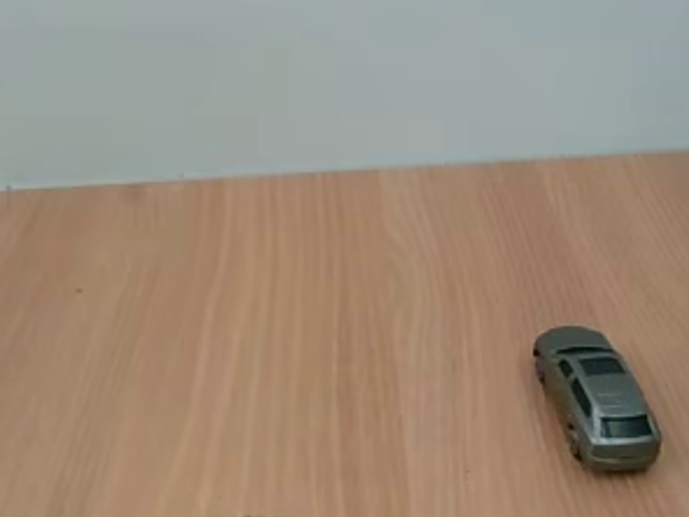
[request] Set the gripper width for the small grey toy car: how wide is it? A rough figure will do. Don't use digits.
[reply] three centimetres
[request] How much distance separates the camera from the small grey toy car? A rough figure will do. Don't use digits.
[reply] thirty centimetres
